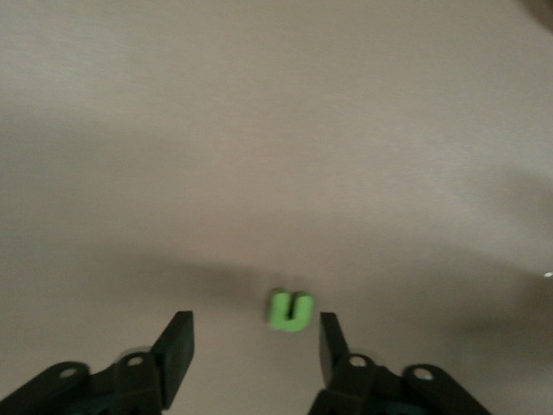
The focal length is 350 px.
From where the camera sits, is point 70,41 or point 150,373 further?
point 70,41

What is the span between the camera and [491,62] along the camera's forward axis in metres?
0.204

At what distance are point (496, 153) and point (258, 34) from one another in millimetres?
161

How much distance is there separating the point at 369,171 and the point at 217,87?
101 millimetres

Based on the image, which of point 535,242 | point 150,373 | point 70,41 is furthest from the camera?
point 535,242

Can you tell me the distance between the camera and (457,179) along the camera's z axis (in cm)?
21.3

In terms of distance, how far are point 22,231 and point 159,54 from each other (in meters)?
0.127

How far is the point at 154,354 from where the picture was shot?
11.9 centimetres

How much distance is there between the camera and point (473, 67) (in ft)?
0.667

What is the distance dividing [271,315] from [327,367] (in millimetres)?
81

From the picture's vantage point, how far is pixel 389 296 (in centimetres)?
22.1

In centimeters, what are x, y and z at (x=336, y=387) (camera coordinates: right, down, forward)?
(1.7, 5.0, 9.5)

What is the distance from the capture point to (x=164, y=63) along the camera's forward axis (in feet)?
0.620

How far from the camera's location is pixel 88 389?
0.105 m

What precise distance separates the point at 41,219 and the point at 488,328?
0.291m

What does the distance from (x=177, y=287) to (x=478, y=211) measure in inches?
7.66

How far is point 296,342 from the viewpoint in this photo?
0.724 ft

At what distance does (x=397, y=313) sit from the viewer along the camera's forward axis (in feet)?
0.733

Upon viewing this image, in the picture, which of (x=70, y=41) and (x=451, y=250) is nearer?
(x=70, y=41)

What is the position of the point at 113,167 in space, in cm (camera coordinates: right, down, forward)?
(-9.3, -2.3, 19.5)

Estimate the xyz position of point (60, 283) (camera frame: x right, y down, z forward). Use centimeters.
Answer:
(-12.8, 4.5, 20.2)

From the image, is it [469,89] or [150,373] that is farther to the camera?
[469,89]

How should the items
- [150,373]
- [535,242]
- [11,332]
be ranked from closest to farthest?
1. [150,373]
2. [11,332]
3. [535,242]
